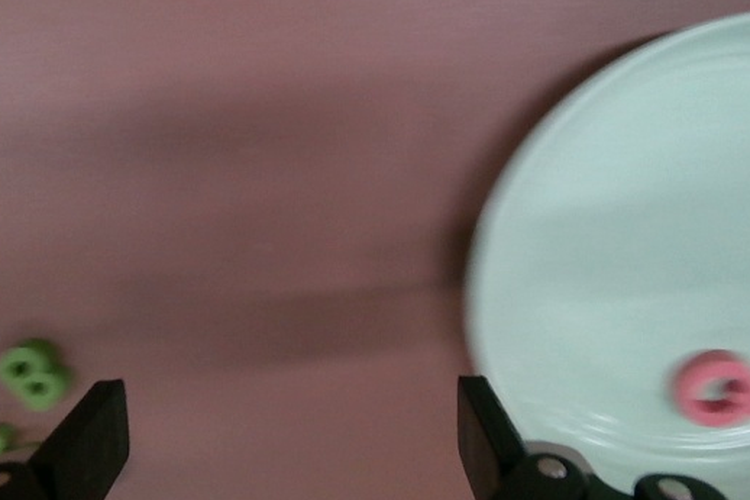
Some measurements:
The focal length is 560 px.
**How far to the side of the end effector does the pinkish-red letter at pixel (724, 387) lie? (in inches) A rough figure will do.**
7 right

**Going 4.6 inches along the direction the fingers point: short of the pinkish-red letter at pixel (724, 387) still?**
No

